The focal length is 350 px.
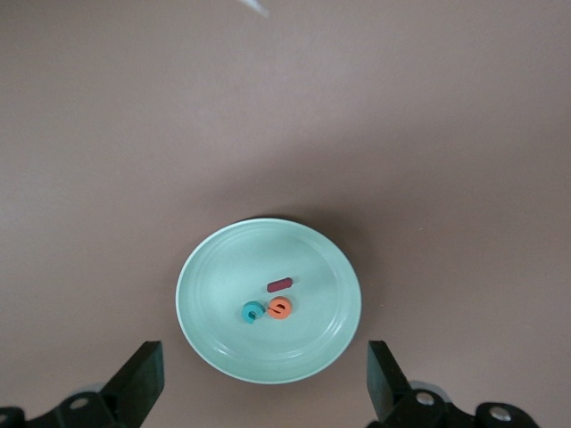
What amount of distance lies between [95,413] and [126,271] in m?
0.309

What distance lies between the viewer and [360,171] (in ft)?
1.154

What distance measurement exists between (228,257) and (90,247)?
0.152 meters

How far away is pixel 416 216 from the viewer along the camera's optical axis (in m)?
0.364

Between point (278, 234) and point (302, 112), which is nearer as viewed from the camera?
point (302, 112)

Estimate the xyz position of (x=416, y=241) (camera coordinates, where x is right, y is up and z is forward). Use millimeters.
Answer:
(138, -25, 372)

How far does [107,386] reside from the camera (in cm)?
11.6

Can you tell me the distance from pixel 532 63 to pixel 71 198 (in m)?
0.475

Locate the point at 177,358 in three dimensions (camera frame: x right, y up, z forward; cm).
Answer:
(-13.2, -16.7, 41.1)

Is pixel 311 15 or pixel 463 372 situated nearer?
pixel 311 15

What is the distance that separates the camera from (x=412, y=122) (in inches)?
13.33

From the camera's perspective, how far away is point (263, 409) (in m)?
0.431

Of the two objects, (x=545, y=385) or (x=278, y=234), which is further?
(x=545, y=385)

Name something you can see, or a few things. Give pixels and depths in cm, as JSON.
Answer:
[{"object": "green plate", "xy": [201, 308], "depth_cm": 38.0}]

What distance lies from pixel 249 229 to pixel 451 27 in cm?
27.0

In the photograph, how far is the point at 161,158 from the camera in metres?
0.348

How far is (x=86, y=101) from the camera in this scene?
1.092 ft

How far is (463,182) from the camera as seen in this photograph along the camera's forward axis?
1.163 ft
